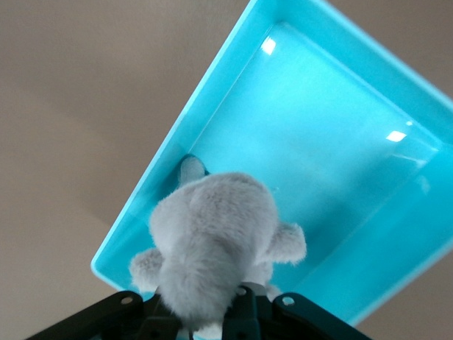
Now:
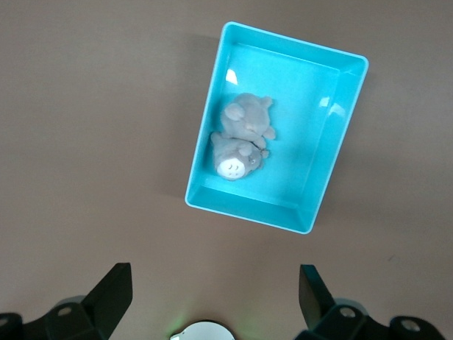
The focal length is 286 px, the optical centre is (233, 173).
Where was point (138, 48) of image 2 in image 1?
out of view
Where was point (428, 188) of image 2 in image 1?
out of view
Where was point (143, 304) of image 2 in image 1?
[21, 335]
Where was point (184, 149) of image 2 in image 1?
[136, 164]
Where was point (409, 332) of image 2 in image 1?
on the gripper
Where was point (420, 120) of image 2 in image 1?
out of view
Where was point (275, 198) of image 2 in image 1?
hidden
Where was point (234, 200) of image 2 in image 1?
hidden
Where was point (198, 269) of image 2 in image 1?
hidden
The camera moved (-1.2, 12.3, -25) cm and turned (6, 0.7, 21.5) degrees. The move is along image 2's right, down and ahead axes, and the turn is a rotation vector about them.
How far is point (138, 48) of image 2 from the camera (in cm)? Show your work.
In image 1: out of view, so can't triangulate
Depth by eye: about 55.7 cm
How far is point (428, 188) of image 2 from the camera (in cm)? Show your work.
In image 1: out of view, so can't triangulate
Depth by eye: about 61.0 cm
